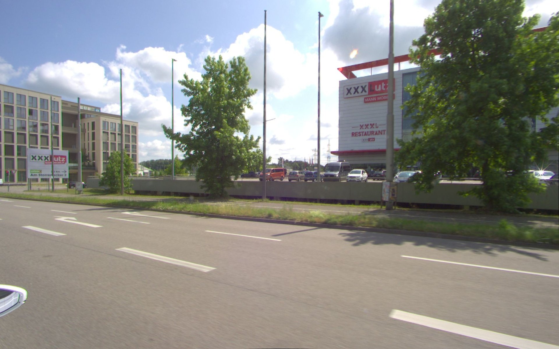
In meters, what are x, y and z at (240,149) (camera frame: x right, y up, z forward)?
(-2.96, 2.18, 21.39)

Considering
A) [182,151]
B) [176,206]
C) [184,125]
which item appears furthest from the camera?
[184,125]

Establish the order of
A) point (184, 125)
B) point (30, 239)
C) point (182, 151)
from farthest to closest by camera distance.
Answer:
1. point (184, 125)
2. point (182, 151)
3. point (30, 239)

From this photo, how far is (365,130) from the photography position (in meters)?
72.4

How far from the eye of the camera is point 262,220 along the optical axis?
11290 millimetres

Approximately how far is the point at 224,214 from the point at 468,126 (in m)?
10.2

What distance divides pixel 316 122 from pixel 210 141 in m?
8.43

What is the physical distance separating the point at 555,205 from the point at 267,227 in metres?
16.0

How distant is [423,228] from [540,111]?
802 cm

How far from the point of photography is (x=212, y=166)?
19539mm

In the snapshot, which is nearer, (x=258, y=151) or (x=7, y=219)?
(x=7, y=219)

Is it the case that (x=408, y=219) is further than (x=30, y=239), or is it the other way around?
(x=408, y=219)

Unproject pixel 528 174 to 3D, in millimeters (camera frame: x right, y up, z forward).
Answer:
(9574, 206, 11005)

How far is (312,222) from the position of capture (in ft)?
33.5

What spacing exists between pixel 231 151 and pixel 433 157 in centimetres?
1254

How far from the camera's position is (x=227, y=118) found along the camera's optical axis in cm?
2055

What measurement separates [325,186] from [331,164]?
14106 millimetres

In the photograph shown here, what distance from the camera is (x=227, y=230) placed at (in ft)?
29.9

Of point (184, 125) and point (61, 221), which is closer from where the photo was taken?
point (61, 221)

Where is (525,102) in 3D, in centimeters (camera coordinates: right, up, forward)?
(937, 283, 1092)

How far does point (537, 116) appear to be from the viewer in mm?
10934

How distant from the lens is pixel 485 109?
11.3 m

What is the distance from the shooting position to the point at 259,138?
72.1ft
